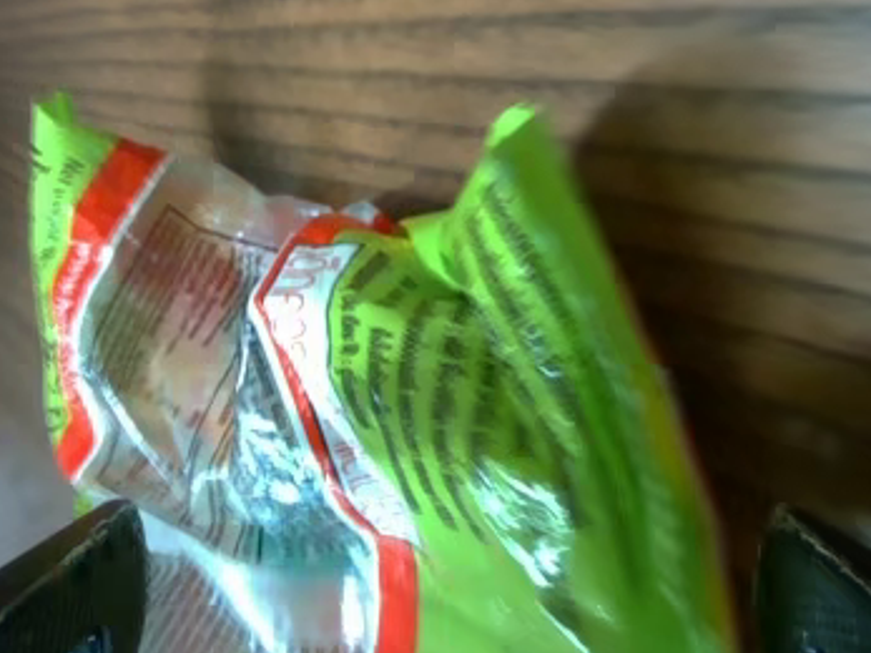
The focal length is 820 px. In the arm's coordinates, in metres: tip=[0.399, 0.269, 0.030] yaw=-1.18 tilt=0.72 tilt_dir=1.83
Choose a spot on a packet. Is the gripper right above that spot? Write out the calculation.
Packet: pixel (362, 393)
Going straight down, the gripper lands at: (485, 518)
Offset right in the picture ≈ -0.019 m
Offset up in the picture ≈ 0.012 m
Picture right, in the arm's axes = (cos(yaw), sin(yaw)) = (cos(-1.18), sin(-1.18)) = (0.381, -0.925)
Picture up, in the arm's axes = (-sin(yaw), cos(yaw)) = (0.925, 0.381)
Move = offset right × picture right + offset up × picture up = -0.019 × (0.381, -0.925) + 0.012 × (0.925, 0.381) = (0.004, 0.022) m
Target = tip + move = (0.399, 0.269) + (0.004, 0.022) = (0.403, 0.291) m
Length of the move = √(0.004² + 0.022²) = 0.022 m
Lined up (within 0.02 m)? 0.022 ≥ 0.02, so no
